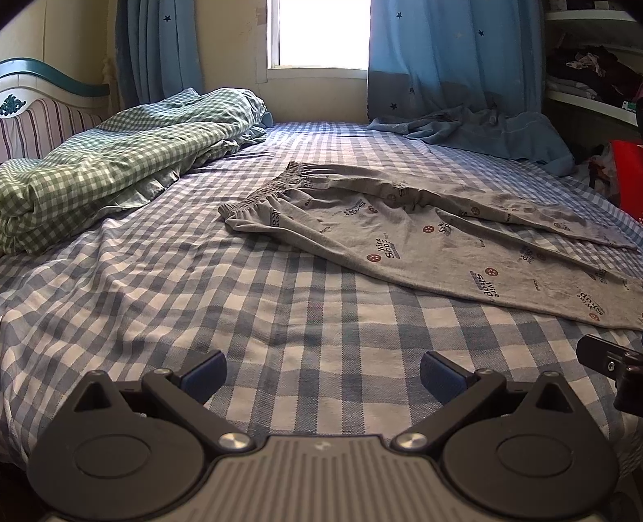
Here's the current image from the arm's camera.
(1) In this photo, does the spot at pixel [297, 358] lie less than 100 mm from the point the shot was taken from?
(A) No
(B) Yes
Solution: (A) No
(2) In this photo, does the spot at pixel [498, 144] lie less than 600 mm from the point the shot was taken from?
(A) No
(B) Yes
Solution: (A) No
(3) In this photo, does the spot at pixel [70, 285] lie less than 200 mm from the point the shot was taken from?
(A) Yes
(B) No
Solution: (B) No
